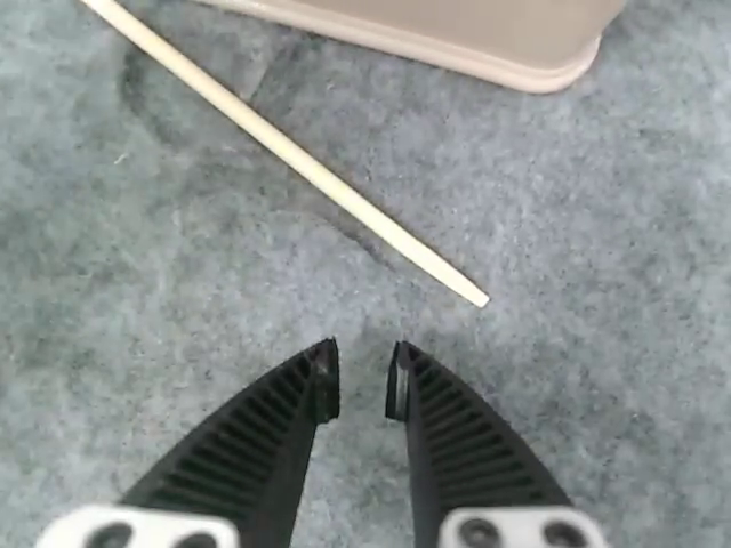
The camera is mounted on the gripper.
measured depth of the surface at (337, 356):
12 cm.
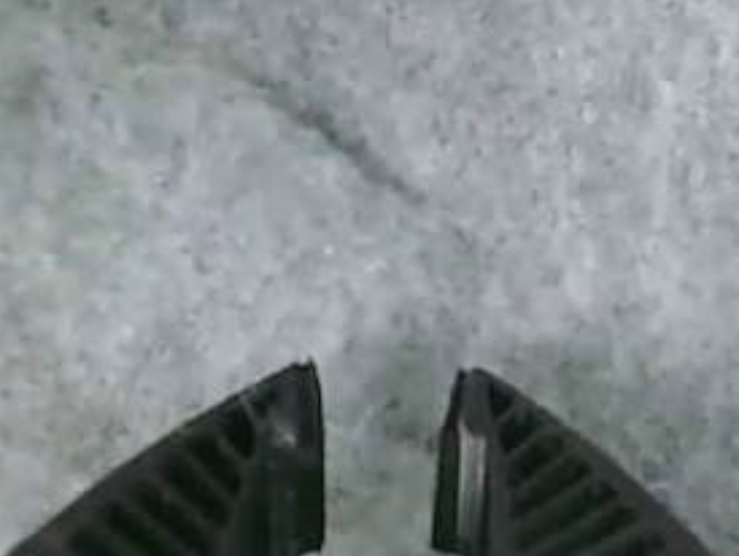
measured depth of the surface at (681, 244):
14 cm.
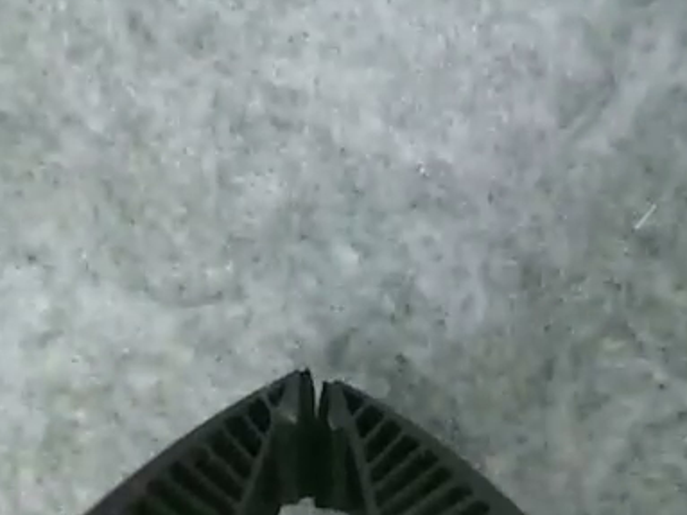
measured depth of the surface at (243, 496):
10 cm.
